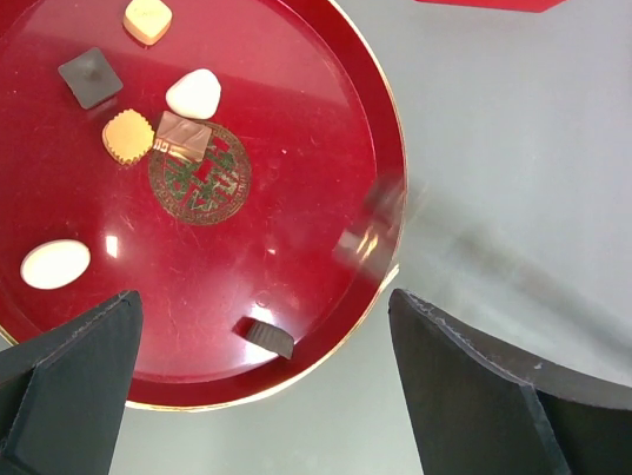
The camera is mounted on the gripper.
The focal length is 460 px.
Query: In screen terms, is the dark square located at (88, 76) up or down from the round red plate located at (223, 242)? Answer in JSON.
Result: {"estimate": "up"}
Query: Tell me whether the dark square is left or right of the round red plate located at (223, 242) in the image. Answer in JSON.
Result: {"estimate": "left"}
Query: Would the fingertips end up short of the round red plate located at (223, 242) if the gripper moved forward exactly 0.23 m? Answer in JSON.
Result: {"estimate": false}
